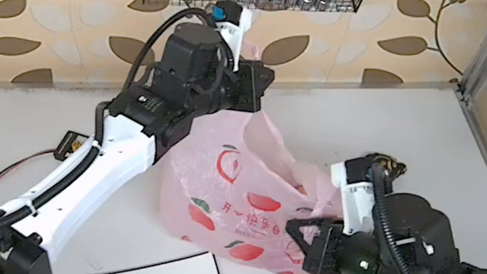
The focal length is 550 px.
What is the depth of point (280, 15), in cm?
114.7
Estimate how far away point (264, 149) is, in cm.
85.3
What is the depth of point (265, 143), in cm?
85.3
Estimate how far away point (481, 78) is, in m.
1.208
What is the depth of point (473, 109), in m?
1.251
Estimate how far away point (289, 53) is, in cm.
120.2
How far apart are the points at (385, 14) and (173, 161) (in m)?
0.577
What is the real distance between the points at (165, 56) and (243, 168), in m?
0.284
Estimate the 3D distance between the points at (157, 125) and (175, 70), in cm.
7.5
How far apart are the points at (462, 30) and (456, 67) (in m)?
0.121
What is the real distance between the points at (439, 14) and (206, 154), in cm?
61.5
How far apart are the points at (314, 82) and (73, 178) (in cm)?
85.2
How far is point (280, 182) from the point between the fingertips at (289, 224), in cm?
7.6
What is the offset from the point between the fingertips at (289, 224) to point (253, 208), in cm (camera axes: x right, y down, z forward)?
-3.0, -0.7, 12.7
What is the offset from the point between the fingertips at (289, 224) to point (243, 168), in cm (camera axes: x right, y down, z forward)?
-4.8, -7.0, 11.4
